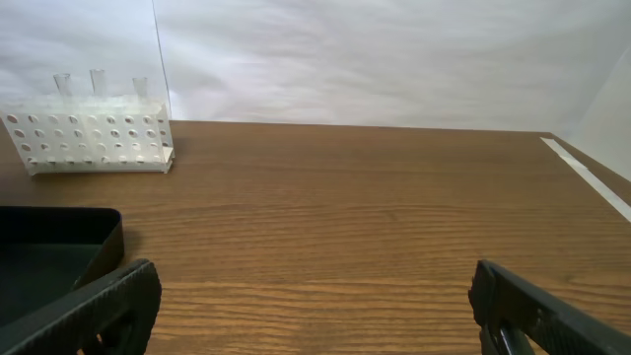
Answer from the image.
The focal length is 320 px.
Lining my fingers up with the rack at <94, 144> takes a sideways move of 12.1 inches to the left.
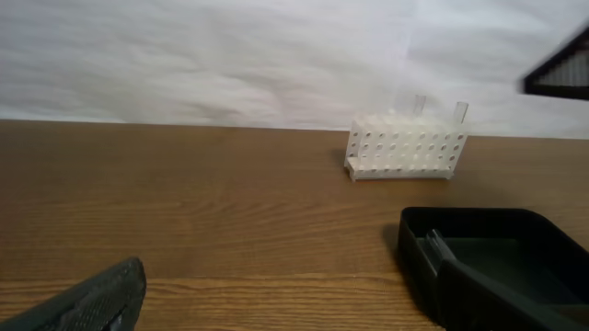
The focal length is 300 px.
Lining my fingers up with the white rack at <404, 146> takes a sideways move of 6.7 inches to the right.
